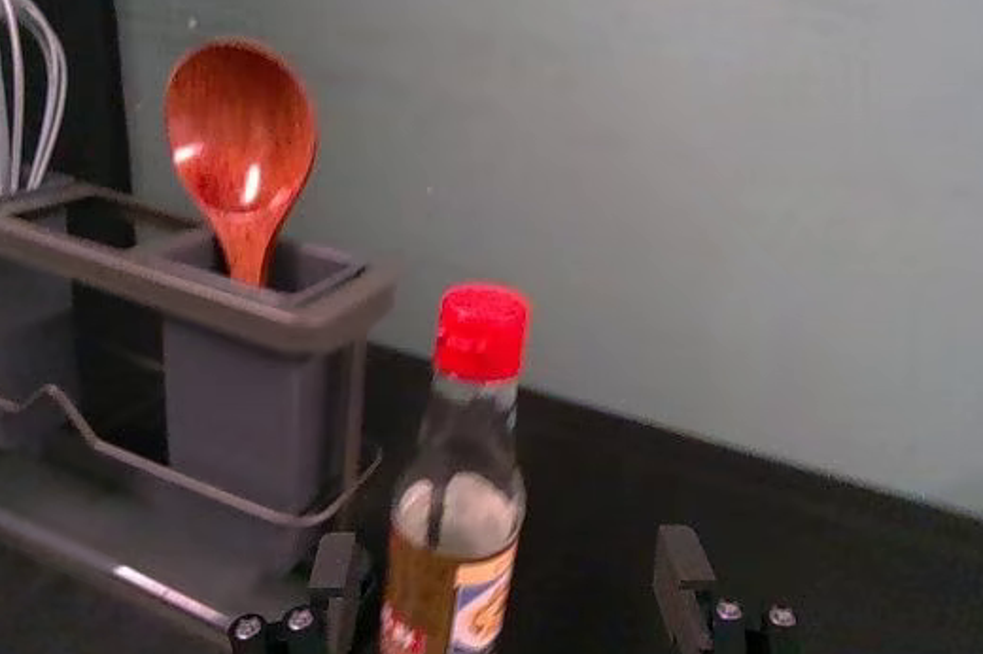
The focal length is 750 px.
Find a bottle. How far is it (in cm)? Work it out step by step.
Location: (452, 543)
Edges: (396, 484), (525, 505)
Size in pixels = √((525 - 396)² + (505 - 484)²) = 131 px
Actual size ≈ 4.6 cm
Distance from the camera = focal length × actual size / size in pixels = 750 × 4.6 / 131 = 26.3 cm
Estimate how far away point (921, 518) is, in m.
0.43
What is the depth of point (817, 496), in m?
0.44
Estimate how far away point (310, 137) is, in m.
0.28
